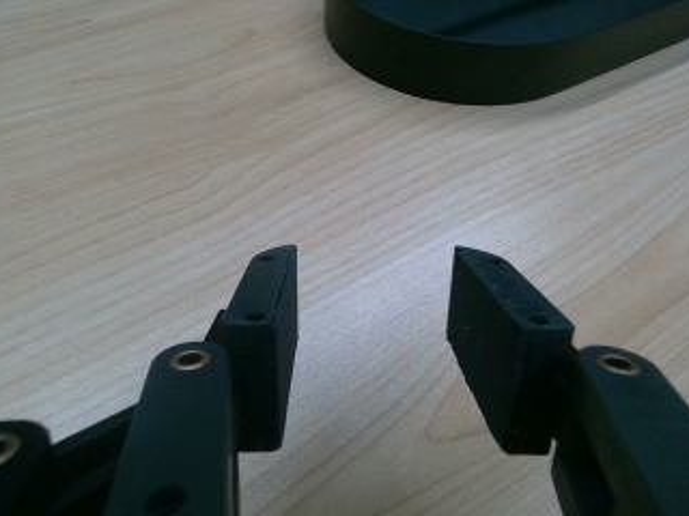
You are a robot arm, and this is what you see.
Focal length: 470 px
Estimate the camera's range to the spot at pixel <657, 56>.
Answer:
0.252 m
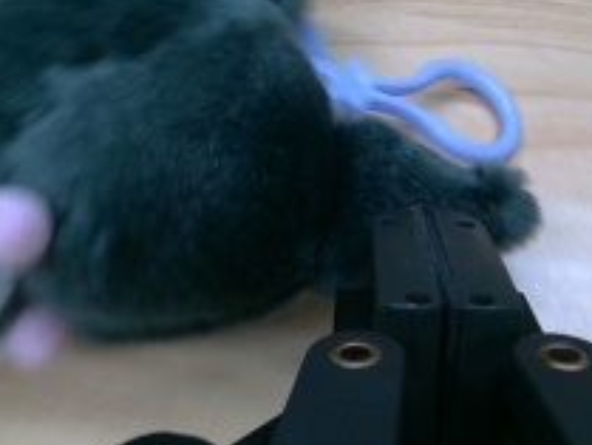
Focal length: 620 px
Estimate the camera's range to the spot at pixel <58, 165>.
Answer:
0.090 m
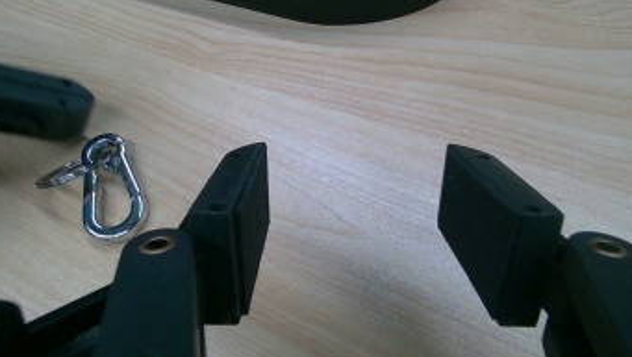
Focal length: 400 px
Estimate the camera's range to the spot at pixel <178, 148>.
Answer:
0.173 m
